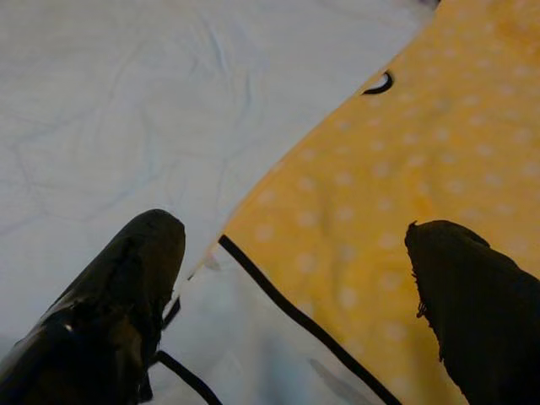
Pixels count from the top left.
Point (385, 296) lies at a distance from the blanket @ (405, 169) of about 92mm.
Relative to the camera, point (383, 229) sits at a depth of 214mm.
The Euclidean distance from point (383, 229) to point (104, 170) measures 215mm.
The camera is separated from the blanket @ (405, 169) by 237mm.
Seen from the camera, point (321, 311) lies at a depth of 194mm.
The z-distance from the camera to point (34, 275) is 226mm.
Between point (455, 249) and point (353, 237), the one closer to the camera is point (455, 249).
